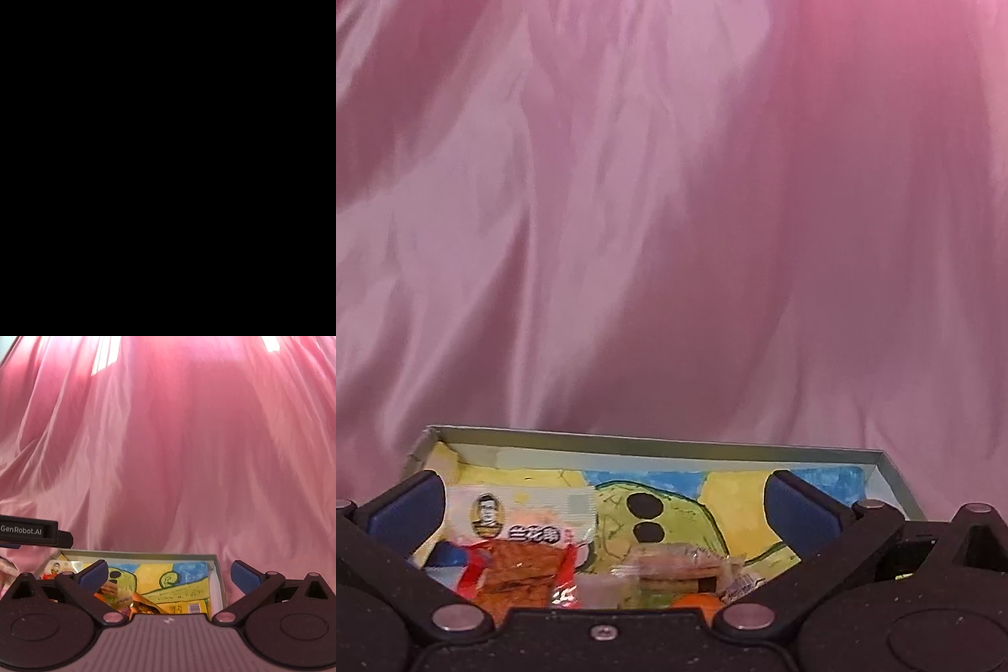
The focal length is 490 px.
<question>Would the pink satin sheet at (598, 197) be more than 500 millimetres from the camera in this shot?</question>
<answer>no</answer>
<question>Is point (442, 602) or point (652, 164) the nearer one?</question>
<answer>The nearer one is point (442, 602).</answer>
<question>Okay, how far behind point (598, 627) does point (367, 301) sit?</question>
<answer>About 288 millimetres further away.</answer>
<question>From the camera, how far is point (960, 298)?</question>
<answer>Close to 465 millimetres.</answer>
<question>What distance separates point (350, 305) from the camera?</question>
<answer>I'd say 339 millimetres.</answer>
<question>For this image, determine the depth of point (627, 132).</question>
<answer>Somewhere near 323 millimetres.</answer>
